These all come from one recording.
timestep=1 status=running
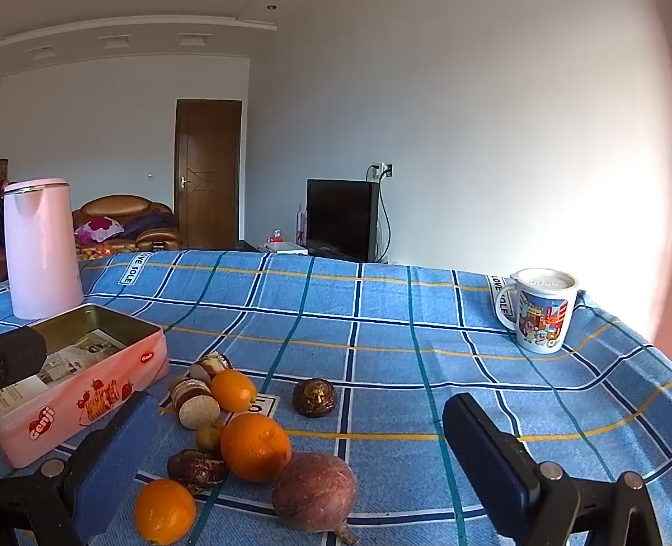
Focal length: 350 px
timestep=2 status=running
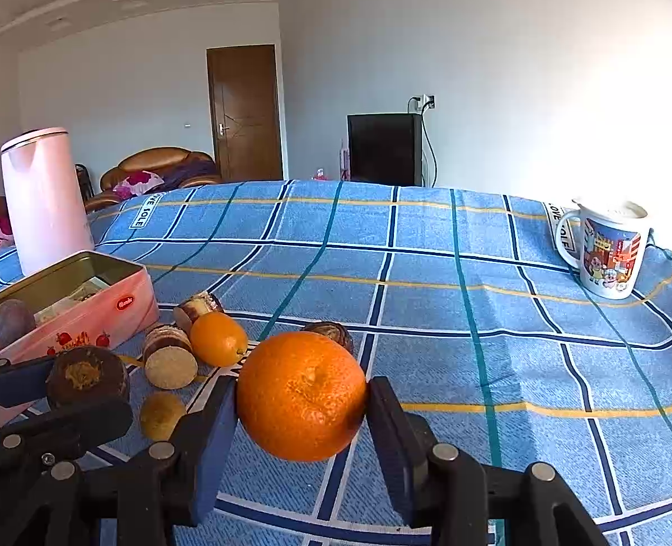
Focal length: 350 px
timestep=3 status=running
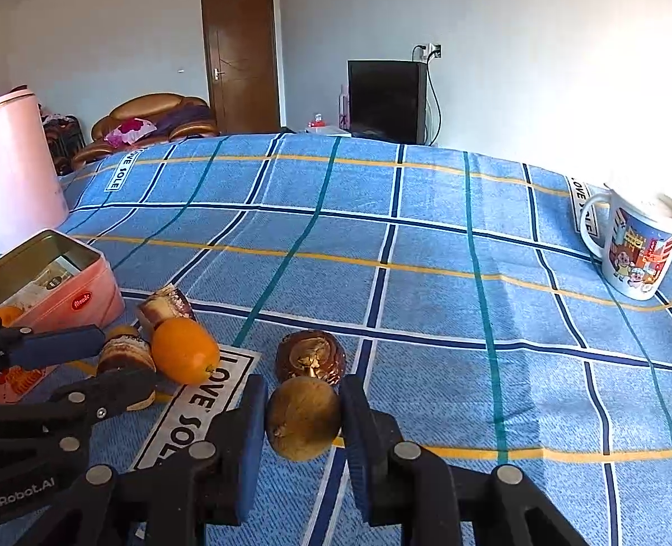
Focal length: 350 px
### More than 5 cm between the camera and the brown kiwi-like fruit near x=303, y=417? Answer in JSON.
{"result": true}

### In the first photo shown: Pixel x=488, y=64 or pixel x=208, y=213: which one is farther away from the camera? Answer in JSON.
{"result": "pixel x=208, y=213"}

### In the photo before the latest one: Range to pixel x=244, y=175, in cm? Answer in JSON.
{"result_cm": 435.8}

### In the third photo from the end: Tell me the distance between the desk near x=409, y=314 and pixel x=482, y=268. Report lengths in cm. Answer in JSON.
{"result_cm": 100.8}

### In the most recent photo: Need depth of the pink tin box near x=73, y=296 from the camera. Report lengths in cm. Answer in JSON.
{"result_cm": 17.9}

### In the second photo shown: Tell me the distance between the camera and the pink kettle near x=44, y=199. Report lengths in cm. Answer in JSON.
{"result_cm": 35.3}

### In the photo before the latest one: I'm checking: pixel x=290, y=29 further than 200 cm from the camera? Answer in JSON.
{"result": true}

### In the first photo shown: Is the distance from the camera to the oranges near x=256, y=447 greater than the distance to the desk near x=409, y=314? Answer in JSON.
{"result": false}

